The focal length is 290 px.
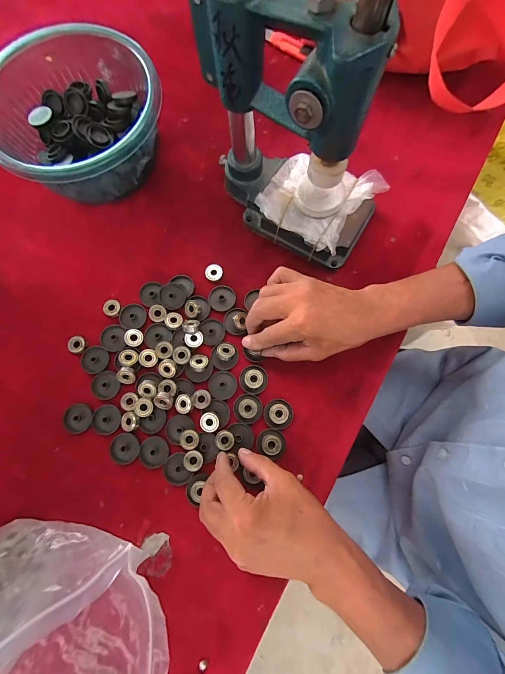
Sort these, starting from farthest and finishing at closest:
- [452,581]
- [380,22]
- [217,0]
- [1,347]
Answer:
[1,347]
[452,581]
[217,0]
[380,22]

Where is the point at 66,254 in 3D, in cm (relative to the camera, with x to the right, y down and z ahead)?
(-25.0, -11.2, 39.4)

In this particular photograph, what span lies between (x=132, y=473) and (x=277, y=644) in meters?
0.96

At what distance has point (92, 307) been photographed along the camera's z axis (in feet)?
1.22

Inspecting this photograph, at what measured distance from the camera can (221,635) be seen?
29.5cm

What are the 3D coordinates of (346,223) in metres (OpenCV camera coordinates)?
(0.115, -0.138, 0.356)

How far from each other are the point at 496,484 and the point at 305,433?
168mm

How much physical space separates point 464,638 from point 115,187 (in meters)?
0.58

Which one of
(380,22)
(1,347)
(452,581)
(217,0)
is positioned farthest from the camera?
(1,347)

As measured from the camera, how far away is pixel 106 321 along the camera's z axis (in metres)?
0.36

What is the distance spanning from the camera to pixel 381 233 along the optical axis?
1.266 ft

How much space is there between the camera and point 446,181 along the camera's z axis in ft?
1.32

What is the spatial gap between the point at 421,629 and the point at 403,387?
278mm

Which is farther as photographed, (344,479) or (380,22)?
(344,479)

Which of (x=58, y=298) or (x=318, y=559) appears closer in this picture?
(x=318, y=559)

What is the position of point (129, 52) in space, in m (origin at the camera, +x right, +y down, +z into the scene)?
(-0.151, -0.350, 0.360)

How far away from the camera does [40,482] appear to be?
327 mm

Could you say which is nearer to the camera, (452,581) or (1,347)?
(452,581)

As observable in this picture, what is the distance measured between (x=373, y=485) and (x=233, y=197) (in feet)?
1.48

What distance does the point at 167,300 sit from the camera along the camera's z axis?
362mm

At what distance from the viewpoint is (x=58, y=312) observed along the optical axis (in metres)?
0.37

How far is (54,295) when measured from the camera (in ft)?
1.25

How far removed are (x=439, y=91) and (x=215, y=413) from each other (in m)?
0.44
